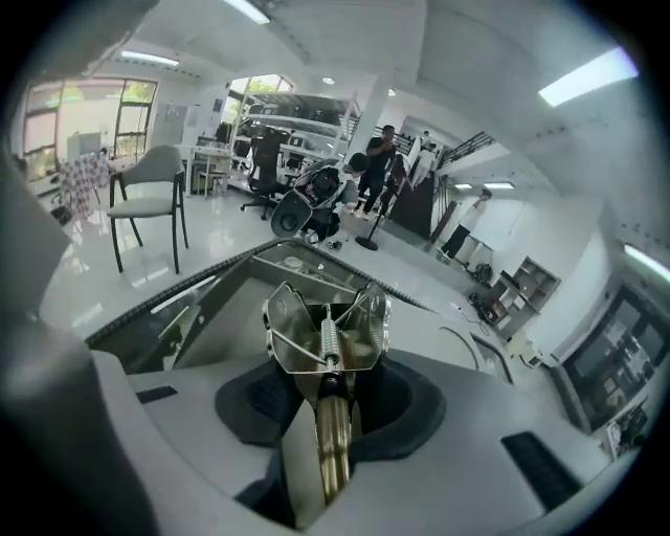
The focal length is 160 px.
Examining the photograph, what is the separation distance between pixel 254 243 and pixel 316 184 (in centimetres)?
83.4

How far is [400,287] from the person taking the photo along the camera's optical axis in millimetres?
1784

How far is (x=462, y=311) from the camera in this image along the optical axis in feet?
6.004

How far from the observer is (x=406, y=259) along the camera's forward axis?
2.563 meters

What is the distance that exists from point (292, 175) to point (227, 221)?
1.025 m

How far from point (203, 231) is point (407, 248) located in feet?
9.266

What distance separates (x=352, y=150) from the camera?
6.784ft

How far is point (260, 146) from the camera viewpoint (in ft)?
4.836

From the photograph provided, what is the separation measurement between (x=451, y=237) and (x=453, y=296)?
1526mm

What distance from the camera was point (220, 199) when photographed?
2086 millimetres

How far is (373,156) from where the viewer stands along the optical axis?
2052mm

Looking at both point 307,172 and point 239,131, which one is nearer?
point 307,172

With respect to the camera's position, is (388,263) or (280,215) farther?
(388,263)

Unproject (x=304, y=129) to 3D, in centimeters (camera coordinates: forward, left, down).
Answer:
(205.1, 48.7, -218.1)

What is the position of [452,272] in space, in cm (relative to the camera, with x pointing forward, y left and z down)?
(236.8, -206.6, 14.3)

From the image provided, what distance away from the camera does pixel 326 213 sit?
1.392 metres

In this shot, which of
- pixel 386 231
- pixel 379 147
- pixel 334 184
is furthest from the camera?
pixel 386 231

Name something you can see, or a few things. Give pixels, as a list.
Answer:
- container [236, 304]
